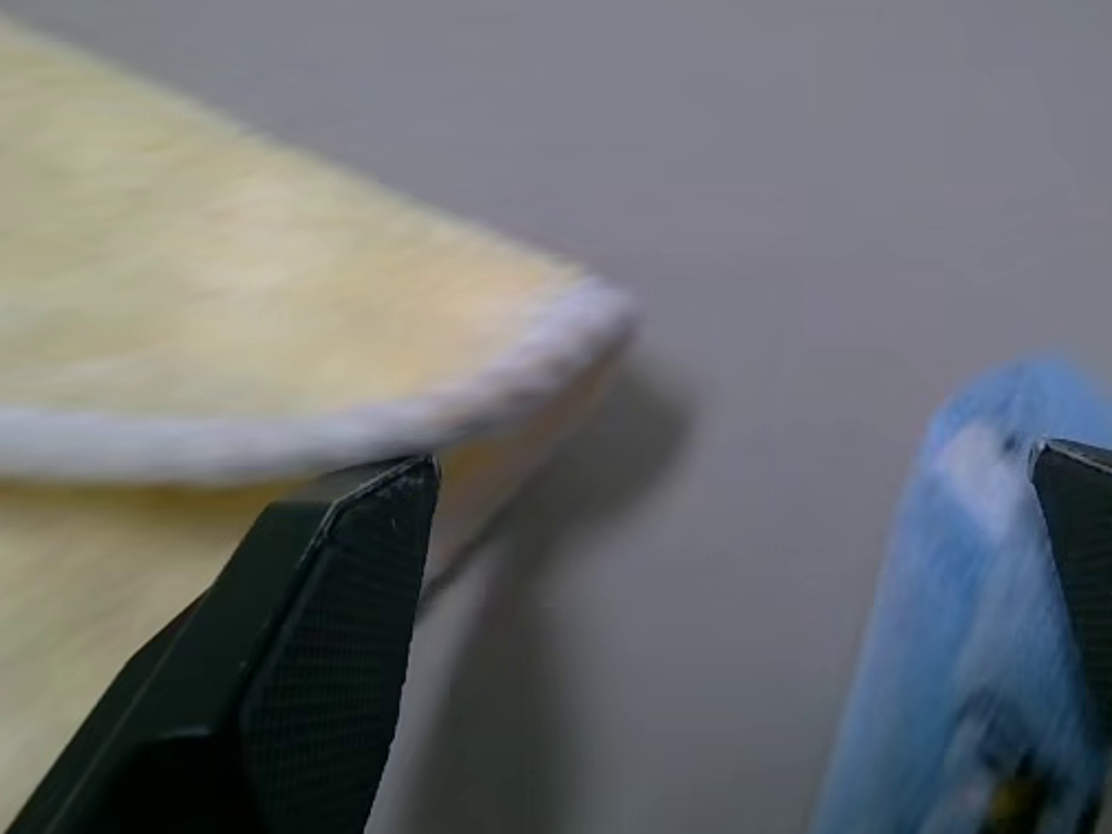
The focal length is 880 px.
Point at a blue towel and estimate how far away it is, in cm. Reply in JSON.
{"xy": [954, 821], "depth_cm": 9.0}
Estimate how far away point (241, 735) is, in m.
0.058
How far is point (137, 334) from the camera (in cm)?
11.2
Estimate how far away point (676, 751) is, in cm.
11.7
